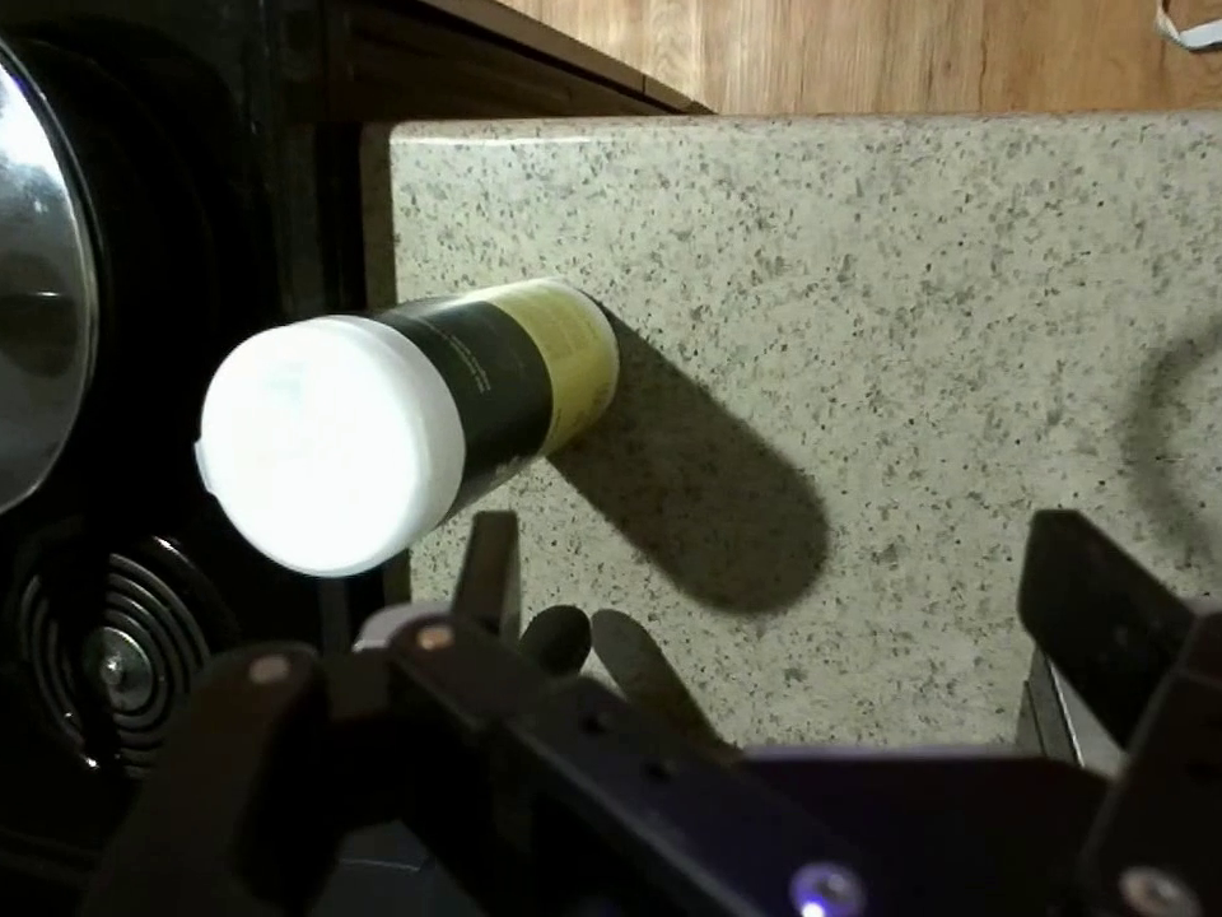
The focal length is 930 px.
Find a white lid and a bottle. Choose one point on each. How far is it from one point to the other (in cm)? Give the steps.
White lid: at (329, 450), depth ≈ 29.5 cm
Bottle: at (379, 412), depth ≈ 28.8 cm
Offset across the image ≈ 2.1 cm
Depth offset = 29.5 − 28.8 = 0.7 cm
Distance = √(offset across the image² + depth offset²) = √(2.1² + 0.7²) = 2.2 cm
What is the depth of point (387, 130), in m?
0.492
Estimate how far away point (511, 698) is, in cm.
9.9
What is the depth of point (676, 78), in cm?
125.3
